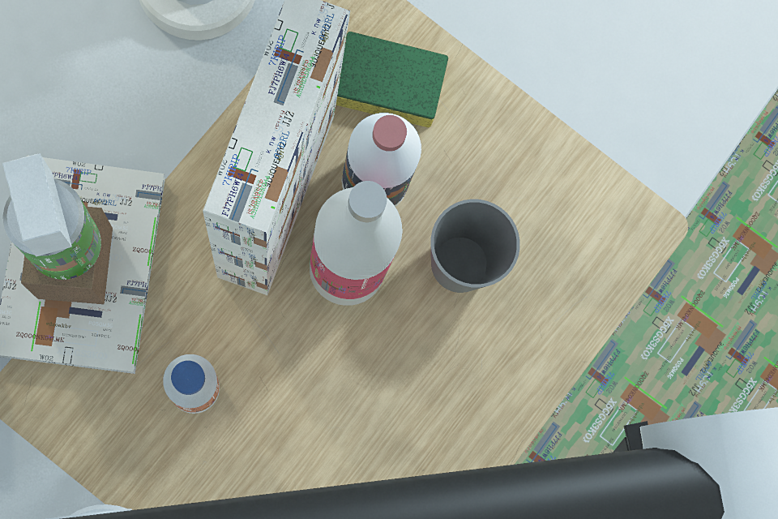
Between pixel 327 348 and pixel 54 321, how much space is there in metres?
0.27

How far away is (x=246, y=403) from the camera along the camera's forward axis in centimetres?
134.2

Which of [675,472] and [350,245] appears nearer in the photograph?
[675,472]

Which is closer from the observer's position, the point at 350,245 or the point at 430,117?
the point at 350,245

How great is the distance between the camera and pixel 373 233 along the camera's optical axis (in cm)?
114.2

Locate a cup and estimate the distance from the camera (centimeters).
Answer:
(473, 246), 138.6 centimeters

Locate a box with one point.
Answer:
[36,204]

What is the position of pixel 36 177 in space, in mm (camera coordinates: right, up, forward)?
(-275, 64, 1067)

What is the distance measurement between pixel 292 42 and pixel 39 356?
1.410ft

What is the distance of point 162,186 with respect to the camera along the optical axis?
1.37 meters

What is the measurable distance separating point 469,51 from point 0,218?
19.90 inches

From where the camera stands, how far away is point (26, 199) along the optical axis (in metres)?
1.06

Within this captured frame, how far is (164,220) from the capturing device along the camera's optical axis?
4.490 feet

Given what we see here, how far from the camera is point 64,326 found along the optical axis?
132.2 cm

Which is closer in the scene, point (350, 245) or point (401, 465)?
point (350, 245)

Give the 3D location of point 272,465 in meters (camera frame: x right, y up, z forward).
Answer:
(-0.113, -0.200, 1.333)

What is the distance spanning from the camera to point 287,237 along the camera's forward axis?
1.34 metres

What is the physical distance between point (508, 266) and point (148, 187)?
1.195 feet

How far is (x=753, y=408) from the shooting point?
2209 millimetres
